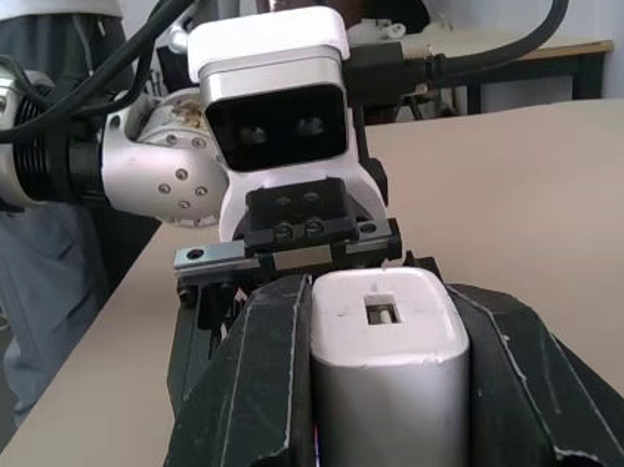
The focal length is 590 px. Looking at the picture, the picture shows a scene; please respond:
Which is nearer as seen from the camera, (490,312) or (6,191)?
(490,312)

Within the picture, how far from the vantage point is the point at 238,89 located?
0.531 feet

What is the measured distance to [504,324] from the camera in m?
0.075

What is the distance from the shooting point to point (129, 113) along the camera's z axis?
11.87 inches

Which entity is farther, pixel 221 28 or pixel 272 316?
pixel 221 28

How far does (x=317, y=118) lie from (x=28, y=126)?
0.479 ft

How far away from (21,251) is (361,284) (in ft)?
3.059

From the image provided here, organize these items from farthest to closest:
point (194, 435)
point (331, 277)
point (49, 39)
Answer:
1. point (49, 39)
2. point (331, 277)
3. point (194, 435)

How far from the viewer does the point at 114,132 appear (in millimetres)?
305

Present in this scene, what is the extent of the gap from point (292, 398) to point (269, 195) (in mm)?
145

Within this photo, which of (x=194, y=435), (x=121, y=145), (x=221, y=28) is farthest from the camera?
(x=121, y=145)

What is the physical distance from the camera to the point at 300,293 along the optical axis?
0.086 m

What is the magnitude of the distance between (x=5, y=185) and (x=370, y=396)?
0.296 meters

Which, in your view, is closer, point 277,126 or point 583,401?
point 583,401

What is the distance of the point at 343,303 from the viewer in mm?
88

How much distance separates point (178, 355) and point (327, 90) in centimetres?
8.7

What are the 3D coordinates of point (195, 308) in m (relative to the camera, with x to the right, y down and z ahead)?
(-0.037, 0.024, 0.186)

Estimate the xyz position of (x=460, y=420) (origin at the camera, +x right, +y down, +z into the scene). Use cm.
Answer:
(2.0, 2.5, 7.8)

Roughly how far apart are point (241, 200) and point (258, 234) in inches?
1.12

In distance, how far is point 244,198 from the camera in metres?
0.211

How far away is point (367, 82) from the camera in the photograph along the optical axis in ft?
0.623

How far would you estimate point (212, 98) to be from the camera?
0.163 m

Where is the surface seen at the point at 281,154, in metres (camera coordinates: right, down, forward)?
(-0.010, -0.026, 0.192)
